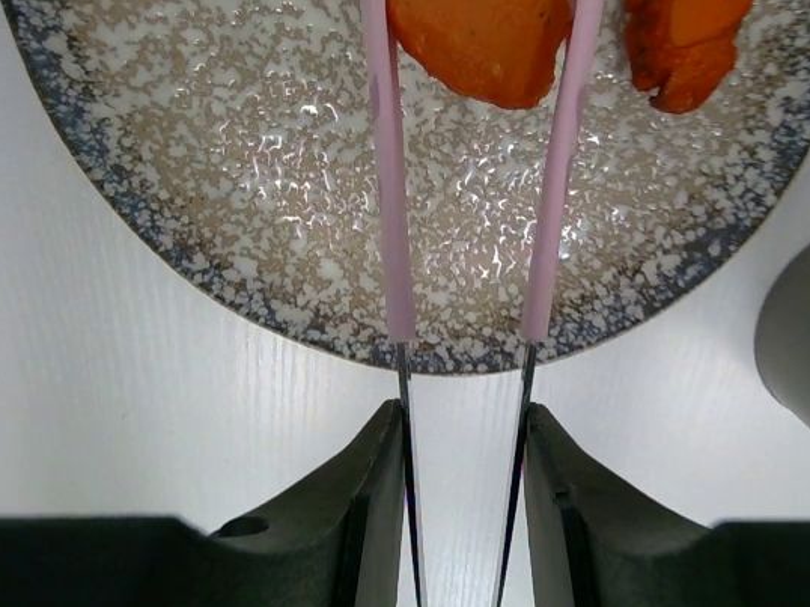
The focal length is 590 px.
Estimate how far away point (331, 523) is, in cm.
7.4
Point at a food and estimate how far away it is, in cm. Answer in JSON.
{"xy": [684, 15], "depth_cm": 17.9}
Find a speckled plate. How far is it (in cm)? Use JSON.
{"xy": [207, 95], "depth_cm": 20.2}
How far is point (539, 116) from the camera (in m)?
0.214
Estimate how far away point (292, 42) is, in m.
0.198
